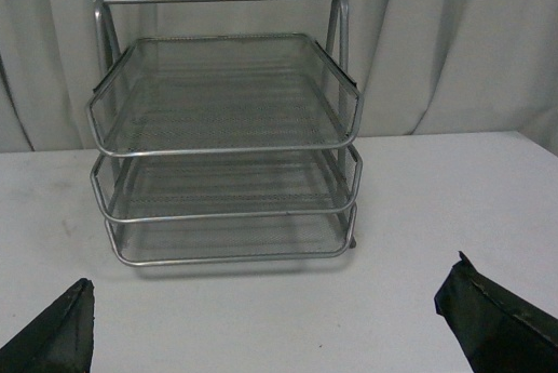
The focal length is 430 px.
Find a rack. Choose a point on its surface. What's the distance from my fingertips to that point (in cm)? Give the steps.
Where the fingertips would meet: pixel (251, 280), depth ≈ 10.0 cm
Rack: pixel (258, 148), depth ≈ 39.2 cm
Ahead = object depth − fingertip depth = 39.2 − 10.0 = 29.2 cm
Right of the fingertips ≈ 2.9 cm
Down from the fingertips ≈ -5.4 cm
Straight-line distance = √(ahead² + right² + down²) = √(29.2² + 2.9² + (-5.4)²) = 29.8 cm
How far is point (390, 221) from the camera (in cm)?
55.7
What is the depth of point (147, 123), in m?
0.65
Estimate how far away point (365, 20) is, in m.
0.64
